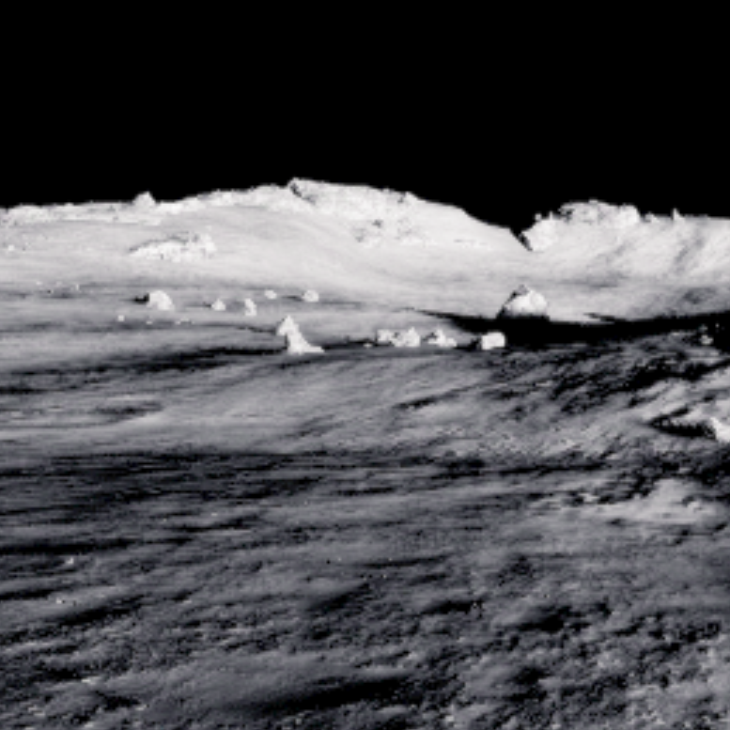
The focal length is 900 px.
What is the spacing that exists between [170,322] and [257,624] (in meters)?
59.2

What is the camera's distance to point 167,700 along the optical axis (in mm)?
6702

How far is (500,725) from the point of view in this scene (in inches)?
233

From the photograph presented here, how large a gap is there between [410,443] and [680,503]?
7875 millimetres

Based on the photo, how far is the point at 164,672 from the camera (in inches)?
287

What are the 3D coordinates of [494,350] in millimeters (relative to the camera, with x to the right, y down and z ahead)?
(5601, -537, 37199)

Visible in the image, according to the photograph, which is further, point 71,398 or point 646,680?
point 71,398

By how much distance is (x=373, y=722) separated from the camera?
6.10 metres

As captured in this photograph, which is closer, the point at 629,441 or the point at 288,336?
the point at 629,441

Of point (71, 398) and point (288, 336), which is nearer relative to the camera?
point (71, 398)

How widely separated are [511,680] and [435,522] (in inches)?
254

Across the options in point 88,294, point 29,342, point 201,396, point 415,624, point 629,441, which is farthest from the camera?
point 88,294

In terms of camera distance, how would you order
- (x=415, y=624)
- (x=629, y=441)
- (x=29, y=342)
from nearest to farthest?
(x=415, y=624)
(x=629, y=441)
(x=29, y=342)

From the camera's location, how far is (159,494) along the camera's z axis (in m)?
15.1

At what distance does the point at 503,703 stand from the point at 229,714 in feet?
6.03

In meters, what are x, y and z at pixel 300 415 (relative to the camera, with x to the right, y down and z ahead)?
(-1.56, 1.48, 26.77)

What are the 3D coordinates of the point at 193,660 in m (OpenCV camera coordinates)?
(-1.24, 2.32, 7.53)

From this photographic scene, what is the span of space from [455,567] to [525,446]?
38.2ft

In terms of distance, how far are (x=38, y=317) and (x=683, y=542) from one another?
57.5 meters

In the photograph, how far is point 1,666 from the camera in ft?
24.8

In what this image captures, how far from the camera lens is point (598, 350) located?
33.1 meters

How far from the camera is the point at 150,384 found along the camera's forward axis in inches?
1309

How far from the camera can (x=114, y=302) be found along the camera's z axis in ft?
264
